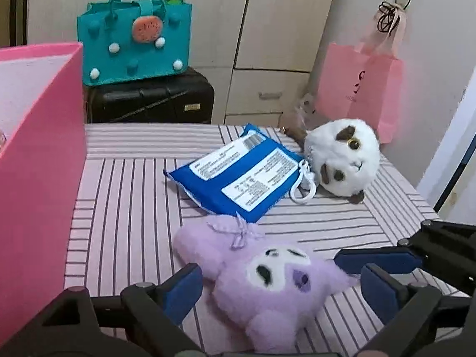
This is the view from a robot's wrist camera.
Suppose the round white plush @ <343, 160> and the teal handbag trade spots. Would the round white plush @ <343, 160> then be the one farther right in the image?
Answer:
no
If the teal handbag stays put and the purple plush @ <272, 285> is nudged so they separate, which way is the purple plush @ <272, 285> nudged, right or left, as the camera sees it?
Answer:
right
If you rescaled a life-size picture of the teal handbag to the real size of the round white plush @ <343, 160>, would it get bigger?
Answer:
no
